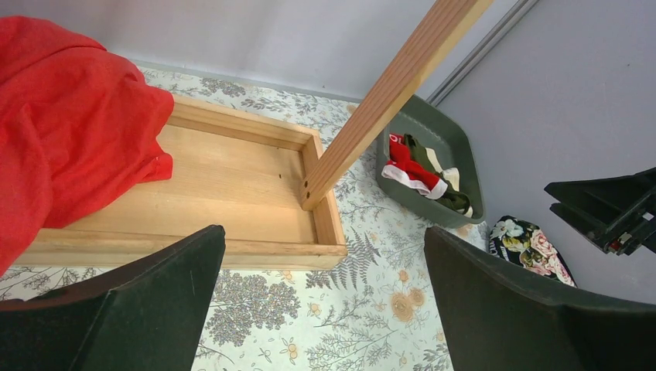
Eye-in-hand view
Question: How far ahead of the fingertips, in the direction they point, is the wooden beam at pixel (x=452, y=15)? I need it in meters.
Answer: 0.237 meters

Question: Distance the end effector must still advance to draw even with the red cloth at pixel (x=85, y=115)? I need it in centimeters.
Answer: 23.1 centimeters

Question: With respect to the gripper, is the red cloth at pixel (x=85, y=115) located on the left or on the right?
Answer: left

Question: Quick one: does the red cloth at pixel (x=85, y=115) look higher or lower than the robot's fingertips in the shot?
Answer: higher

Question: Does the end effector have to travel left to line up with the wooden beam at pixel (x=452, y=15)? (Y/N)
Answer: N

